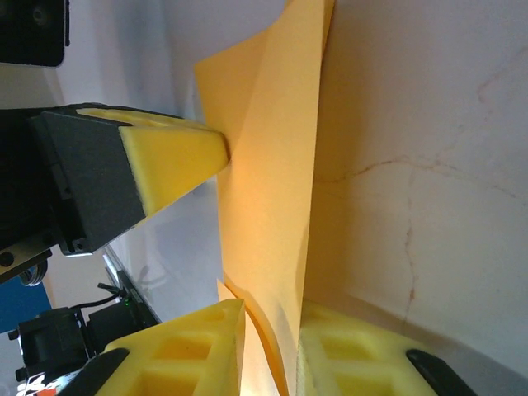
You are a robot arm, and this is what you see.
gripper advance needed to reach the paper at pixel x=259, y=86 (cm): 4.3
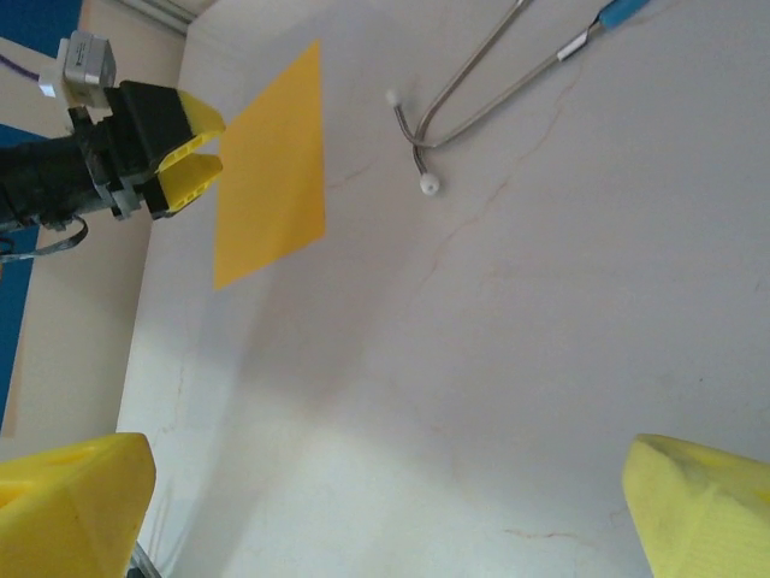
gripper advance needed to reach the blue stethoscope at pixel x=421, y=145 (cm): 24.5
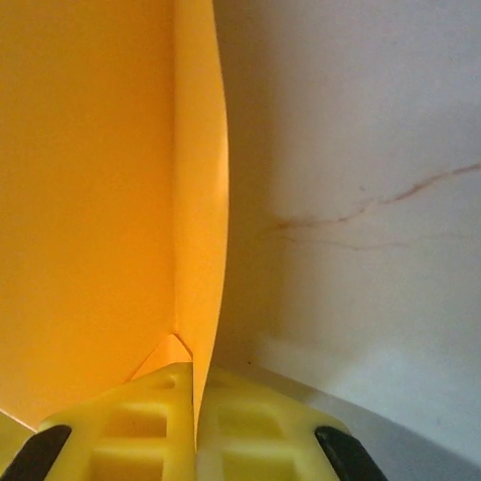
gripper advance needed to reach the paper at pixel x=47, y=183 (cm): 0.7
